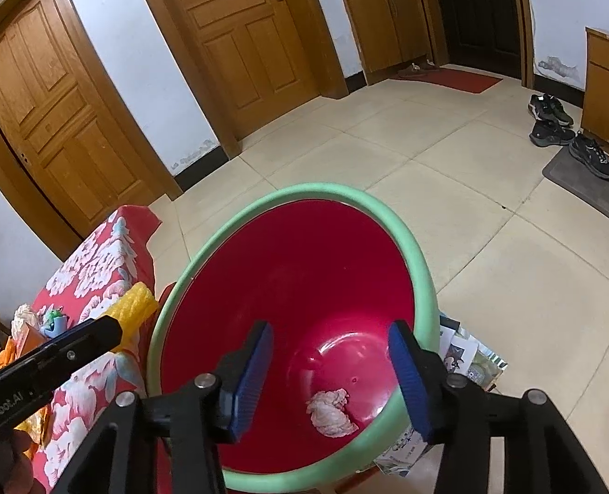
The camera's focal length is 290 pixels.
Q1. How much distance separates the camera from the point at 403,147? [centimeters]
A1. ~118.3 cm

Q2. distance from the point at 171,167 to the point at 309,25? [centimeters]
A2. ~130.3 cm

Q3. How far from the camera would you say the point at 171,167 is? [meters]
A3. ~1.571 m

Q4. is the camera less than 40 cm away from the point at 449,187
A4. No

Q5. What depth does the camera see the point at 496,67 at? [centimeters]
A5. ~150.6 cm

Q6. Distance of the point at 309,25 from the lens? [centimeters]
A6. ~150.3 cm

